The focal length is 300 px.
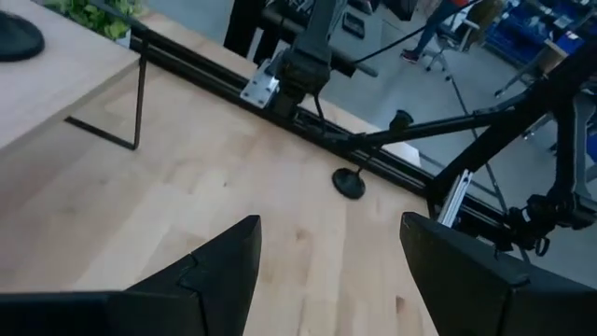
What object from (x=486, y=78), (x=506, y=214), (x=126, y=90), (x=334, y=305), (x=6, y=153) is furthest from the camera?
(x=486, y=78)

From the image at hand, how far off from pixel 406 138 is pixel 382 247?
0.668ft

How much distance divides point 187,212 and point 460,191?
0.491m

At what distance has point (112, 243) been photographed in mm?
329

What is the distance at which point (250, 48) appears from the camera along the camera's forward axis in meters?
0.899

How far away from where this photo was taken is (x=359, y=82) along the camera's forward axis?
289.8cm

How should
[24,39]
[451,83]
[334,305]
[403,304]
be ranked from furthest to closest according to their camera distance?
[451,83] → [403,304] → [334,305] → [24,39]

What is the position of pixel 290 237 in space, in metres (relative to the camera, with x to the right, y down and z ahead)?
(-0.015, 0.096, 0.434)

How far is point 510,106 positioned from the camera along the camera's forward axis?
0.495 m

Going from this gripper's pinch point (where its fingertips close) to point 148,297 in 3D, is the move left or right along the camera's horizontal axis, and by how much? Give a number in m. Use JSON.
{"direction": "left", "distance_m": 0.032}

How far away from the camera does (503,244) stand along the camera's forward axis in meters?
0.677

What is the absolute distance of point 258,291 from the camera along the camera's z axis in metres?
0.364

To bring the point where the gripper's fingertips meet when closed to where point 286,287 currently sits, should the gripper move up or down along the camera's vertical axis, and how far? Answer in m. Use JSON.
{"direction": "down", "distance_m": 0.128}

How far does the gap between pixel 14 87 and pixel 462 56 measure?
19.228ft

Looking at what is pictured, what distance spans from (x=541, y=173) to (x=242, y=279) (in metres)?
4.386

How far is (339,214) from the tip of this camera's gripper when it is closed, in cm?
40.4

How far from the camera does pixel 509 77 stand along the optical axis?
5027mm

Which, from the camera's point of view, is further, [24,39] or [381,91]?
[381,91]

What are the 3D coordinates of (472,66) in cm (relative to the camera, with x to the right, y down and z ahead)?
(278.6, -169.1, 485.9)

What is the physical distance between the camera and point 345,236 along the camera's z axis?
48.0 cm

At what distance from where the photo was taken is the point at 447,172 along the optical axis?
1.989ft

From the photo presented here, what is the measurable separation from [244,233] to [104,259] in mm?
306

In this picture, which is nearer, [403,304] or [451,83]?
[403,304]

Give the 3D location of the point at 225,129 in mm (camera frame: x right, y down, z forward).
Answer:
(-131, -72, 524)

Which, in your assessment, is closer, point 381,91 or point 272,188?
point 272,188

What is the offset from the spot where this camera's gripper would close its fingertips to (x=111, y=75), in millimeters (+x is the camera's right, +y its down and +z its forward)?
(-192, -111, 178)

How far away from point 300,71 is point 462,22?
4.739 metres
